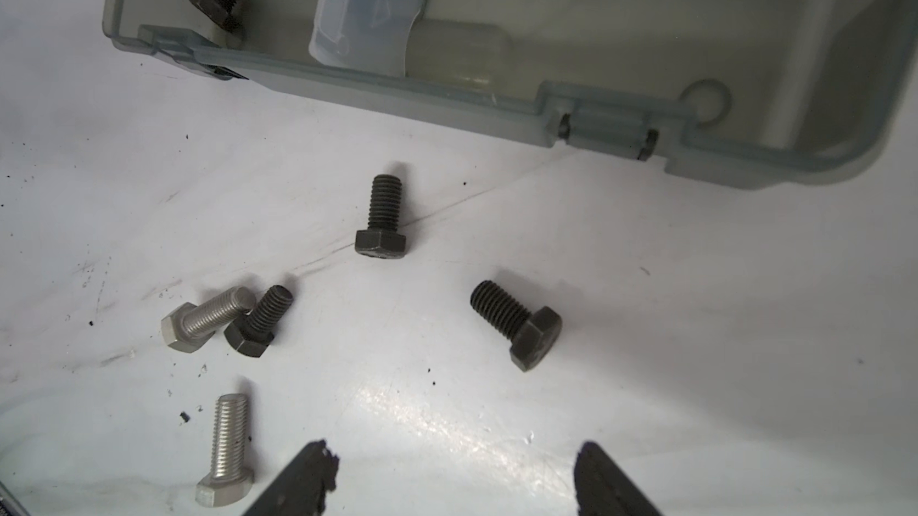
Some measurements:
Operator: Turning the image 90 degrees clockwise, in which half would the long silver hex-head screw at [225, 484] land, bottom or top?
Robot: top
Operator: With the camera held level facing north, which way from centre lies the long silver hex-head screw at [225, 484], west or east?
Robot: west
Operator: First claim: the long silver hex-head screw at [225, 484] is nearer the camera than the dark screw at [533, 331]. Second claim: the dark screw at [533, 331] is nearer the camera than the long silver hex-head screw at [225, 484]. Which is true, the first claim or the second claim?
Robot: the second claim
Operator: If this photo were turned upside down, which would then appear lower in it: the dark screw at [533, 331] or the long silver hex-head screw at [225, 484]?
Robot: the dark screw
